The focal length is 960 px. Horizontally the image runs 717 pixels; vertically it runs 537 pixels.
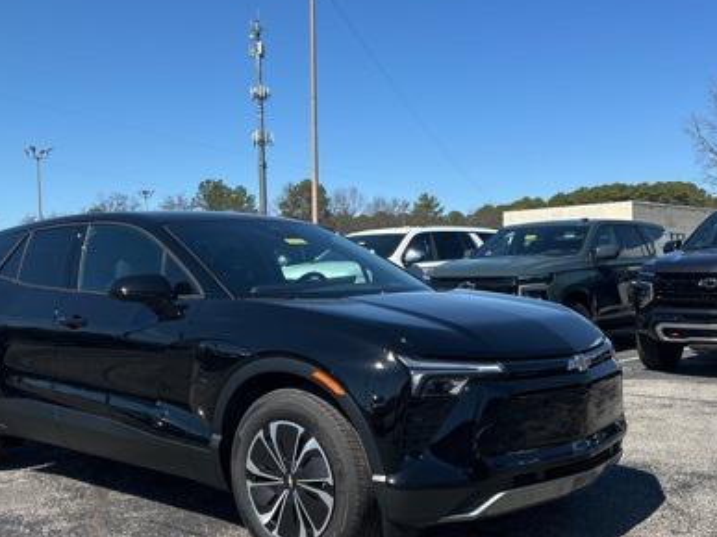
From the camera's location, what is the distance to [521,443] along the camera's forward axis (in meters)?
3.90

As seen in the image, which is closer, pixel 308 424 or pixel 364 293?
pixel 308 424

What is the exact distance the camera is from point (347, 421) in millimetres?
3881

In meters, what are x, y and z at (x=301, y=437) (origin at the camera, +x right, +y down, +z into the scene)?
(-0.24, 0.72, 4.00)

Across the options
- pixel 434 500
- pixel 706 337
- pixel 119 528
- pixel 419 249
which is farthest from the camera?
pixel 419 249

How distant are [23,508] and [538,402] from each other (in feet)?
9.73

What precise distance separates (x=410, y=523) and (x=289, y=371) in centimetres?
81

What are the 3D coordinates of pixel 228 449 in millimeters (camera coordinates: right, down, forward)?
(-598, 833, 4344)

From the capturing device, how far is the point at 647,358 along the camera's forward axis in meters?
10.4

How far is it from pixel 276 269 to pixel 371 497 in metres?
1.52

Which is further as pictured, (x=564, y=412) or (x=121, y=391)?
(x=121, y=391)

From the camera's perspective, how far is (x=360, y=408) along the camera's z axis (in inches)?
149

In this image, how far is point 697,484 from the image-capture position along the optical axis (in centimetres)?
548

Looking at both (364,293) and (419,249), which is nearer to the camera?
(364,293)

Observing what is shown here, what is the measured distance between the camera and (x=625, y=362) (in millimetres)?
11170

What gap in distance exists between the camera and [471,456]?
12.3 ft

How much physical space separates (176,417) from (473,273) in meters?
7.41

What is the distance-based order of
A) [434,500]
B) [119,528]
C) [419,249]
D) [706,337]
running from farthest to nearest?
1. [419,249]
2. [706,337]
3. [119,528]
4. [434,500]

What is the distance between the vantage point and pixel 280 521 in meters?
4.09

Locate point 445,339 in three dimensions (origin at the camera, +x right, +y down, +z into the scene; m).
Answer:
(0.35, 0.29, 3.90)

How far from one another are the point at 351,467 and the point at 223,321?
1.01 metres

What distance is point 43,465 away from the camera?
243 inches

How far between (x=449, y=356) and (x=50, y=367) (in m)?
2.55
